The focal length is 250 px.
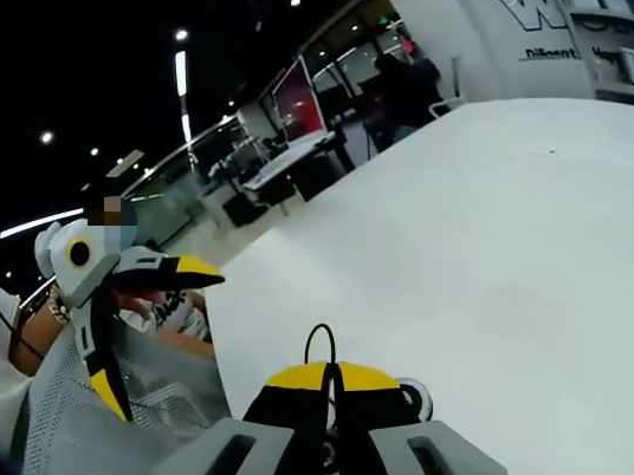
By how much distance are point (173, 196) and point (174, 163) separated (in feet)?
1.944

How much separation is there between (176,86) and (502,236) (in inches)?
153.18

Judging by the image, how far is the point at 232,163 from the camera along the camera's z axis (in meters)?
3.021

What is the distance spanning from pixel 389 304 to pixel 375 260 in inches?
2.93

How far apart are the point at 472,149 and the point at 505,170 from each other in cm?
13.6

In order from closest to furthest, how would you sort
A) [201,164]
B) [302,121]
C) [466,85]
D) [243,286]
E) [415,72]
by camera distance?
[243,286] → [302,121] → [466,85] → [415,72] → [201,164]

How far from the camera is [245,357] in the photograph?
0.261m

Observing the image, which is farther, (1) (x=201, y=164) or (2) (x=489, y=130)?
(1) (x=201, y=164)

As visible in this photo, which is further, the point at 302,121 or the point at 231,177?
the point at 231,177

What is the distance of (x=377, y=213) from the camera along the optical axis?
384 mm

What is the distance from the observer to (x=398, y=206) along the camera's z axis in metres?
0.370

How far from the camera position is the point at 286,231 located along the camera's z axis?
0.514 meters

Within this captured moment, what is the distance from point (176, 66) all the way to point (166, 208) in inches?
98.81

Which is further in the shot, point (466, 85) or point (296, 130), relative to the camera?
point (466, 85)

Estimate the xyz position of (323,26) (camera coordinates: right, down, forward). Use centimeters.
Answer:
(3.3, -291.3, 256.3)

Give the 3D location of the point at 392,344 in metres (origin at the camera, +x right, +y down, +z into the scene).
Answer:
(0.061, 0.089, 0.189)

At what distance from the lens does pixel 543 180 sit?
0.227 m

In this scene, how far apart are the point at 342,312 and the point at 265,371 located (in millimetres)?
102

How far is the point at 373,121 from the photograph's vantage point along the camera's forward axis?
1.783m

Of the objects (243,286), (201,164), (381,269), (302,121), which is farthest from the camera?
(201,164)

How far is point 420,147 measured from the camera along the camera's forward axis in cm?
55.3

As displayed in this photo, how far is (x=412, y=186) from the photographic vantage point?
1.318 ft

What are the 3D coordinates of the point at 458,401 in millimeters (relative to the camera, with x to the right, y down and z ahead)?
(91, 109, 120)
